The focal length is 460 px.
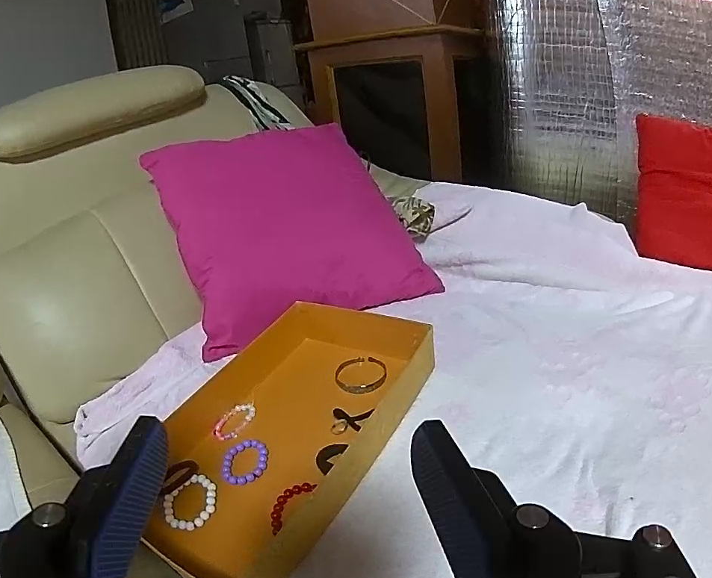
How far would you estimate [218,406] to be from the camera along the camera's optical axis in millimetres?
507

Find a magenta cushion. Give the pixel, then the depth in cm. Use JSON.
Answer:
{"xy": [286, 233], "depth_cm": 67.0}

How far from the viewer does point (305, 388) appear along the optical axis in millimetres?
547

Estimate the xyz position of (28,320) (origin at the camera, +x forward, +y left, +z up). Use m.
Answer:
(0.548, 0.477, -0.044)

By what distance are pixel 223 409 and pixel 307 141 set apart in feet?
1.60

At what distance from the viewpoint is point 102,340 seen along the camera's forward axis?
59.2 cm

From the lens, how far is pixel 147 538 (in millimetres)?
367

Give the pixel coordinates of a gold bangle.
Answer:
(361, 375)

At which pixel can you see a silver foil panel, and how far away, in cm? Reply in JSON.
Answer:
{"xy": [652, 91], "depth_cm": 88.4}

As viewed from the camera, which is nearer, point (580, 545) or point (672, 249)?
point (580, 545)

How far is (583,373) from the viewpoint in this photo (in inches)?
20.37

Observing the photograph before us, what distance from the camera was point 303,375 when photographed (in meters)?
0.57

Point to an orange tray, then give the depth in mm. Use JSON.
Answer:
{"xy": [398, 412], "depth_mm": 472}

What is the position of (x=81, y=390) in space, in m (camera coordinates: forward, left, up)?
(0.568, 0.394, -0.149)

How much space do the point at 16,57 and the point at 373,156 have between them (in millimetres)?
3710

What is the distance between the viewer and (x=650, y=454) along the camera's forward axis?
38.9cm

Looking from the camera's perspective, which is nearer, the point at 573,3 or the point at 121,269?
the point at 121,269

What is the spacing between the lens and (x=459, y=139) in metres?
1.10

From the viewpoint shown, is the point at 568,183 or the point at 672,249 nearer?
the point at 672,249

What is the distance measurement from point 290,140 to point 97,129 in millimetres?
366

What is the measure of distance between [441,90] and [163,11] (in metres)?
4.27
